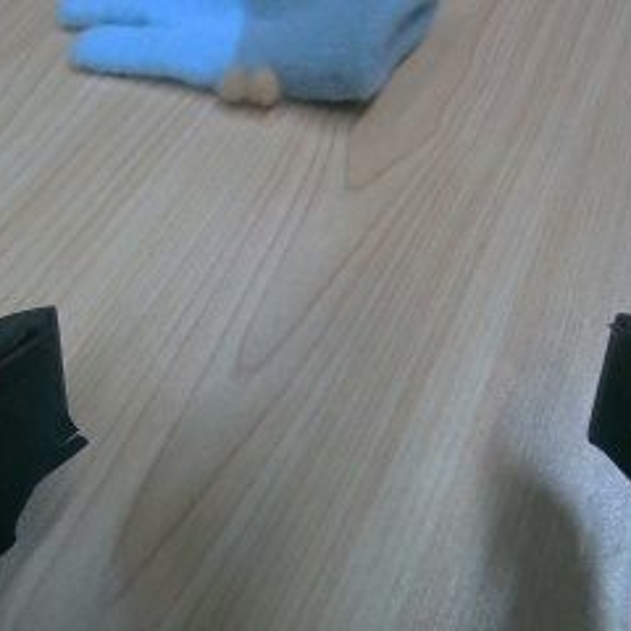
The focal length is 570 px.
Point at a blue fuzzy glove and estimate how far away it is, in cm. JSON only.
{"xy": [261, 51], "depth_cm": 16.5}
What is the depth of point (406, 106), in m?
0.166
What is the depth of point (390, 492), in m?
0.107
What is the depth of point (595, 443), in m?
0.103
